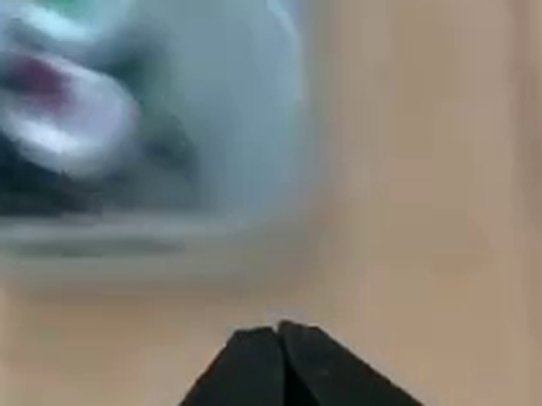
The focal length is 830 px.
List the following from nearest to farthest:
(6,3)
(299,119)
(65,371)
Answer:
(6,3)
(65,371)
(299,119)

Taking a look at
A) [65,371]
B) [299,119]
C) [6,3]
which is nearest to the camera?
[6,3]

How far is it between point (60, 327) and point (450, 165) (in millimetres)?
157

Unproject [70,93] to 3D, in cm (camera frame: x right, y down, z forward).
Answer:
(-5.5, -3.0, 22.3)

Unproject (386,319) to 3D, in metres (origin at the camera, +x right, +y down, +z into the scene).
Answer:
(0.039, 0.041, 0.295)

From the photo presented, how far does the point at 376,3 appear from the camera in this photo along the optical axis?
346 mm

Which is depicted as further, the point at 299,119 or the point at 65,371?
the point at 299,119

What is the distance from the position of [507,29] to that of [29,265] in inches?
8.05

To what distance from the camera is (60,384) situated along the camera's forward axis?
29.6cm

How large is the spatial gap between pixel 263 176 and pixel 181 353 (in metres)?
0.074

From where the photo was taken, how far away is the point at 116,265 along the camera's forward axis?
0.291 meters

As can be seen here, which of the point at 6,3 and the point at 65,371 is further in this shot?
the point at 65,371

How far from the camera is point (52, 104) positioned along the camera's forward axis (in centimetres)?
22.1

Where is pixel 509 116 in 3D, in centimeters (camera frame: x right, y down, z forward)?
(8.8, -3.2, 32.1)

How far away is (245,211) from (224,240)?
54mm

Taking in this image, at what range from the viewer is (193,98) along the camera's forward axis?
335mm

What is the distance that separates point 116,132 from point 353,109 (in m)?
0.124

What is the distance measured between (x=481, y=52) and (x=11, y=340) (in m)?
0.212

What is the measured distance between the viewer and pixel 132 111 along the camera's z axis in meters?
0.239

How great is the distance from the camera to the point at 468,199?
0.310m

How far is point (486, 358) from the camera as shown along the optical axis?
0.941 feet

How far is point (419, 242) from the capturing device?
0.999 ft
